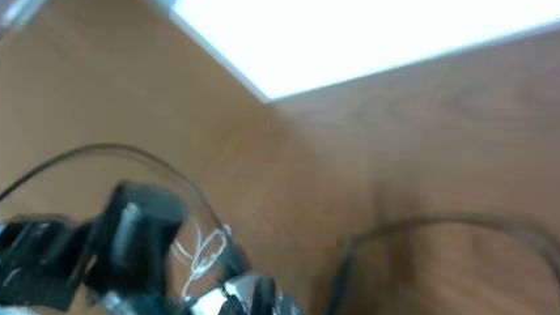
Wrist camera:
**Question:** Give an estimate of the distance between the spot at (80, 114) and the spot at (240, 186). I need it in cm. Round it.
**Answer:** 44 centimeters or so.

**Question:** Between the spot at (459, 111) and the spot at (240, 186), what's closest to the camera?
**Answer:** The spot at (459, 111) is nearer the lens.

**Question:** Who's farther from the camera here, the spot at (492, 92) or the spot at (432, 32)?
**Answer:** The more distant is the spot at (432, 32).

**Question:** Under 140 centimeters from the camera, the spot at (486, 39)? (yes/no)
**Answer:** Yes

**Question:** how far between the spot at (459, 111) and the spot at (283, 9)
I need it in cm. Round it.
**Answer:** It comes to 42 centimeters.

